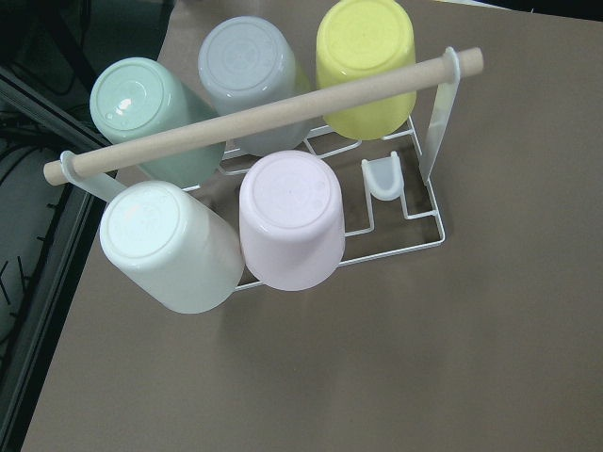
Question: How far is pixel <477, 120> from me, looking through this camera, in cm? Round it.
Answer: 40 centimeters

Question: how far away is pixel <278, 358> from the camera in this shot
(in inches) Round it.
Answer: 15 inches

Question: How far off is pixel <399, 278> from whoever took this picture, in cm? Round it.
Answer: 38 centimeters

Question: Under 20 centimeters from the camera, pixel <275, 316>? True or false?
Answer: false

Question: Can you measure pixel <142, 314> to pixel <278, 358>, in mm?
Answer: 133 millimeters

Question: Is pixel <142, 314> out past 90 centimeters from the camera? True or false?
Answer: false

